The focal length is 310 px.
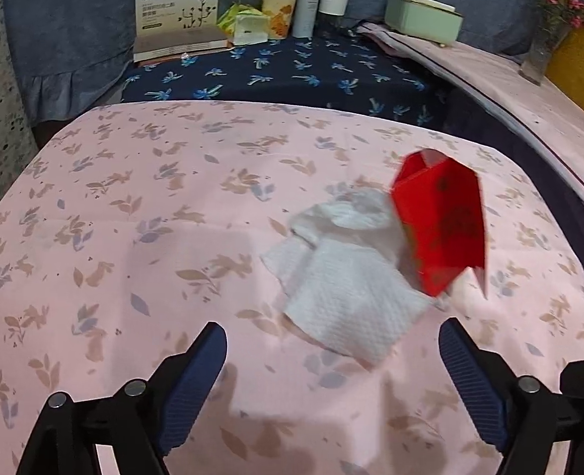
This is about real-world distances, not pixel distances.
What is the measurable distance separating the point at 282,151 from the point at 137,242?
160mm

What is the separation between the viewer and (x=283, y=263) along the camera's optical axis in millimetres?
215

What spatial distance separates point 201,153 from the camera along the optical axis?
0.290 m

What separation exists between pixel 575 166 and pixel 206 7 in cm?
84.9

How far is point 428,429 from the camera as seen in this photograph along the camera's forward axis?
0.143 m

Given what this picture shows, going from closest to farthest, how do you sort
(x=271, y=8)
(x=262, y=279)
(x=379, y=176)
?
(x=262, y=279), (x=379, y=176), (x=271, y=8)

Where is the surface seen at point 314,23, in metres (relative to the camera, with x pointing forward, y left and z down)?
(0.726, -0.045, -0.605)

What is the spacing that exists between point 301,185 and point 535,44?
1.081m

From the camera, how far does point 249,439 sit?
0.460 ft

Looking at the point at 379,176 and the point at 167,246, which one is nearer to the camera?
the point at 167,246

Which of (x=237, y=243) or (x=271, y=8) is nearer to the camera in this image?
(x=237, y=243)

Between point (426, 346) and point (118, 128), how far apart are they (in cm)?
39.9

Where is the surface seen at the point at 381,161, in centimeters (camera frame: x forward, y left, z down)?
(30.6, -9.2, -7.9)

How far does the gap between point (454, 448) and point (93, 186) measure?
363 mm

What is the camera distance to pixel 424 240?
0.185m

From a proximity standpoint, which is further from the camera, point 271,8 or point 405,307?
point 271,8

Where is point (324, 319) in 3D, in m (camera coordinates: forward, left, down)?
(0.171, -0.018, 0.046)

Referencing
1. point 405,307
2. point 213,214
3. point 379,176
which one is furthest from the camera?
point 379,176

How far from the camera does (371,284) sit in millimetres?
172

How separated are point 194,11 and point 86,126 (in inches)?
18.65

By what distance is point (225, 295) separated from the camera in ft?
0.638

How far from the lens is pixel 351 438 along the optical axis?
0.142 meters

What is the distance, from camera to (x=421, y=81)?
0.604m
